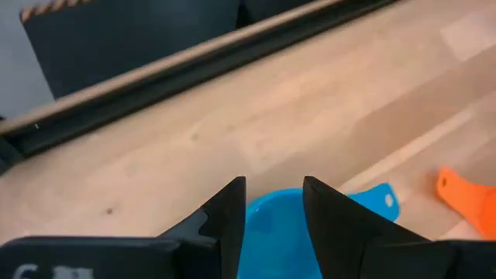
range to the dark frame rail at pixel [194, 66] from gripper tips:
15.2 centimetres
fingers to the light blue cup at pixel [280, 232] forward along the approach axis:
8.0 centimetres
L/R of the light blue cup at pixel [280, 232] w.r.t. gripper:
right
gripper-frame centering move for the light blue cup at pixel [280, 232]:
right 1.5 centimetres, then down 9.0 centimetres
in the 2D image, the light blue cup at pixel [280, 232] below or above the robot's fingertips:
below
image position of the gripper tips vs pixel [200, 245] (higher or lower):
higher
